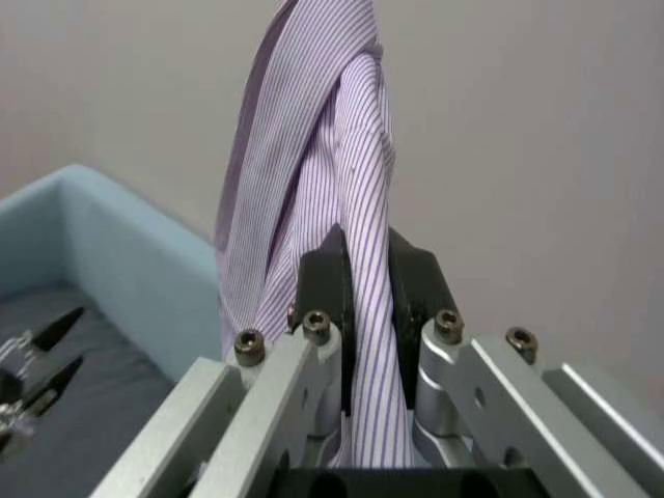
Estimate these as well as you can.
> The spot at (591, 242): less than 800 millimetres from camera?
Yes
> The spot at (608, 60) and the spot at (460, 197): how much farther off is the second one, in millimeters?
155 millimetres
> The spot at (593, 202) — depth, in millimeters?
532 millimetres
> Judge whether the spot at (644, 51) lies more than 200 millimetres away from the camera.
Yes
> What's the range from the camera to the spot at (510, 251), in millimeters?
613 millimetres
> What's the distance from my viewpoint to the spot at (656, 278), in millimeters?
501 millimetres
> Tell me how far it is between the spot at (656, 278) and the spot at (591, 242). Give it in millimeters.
87 millimetres
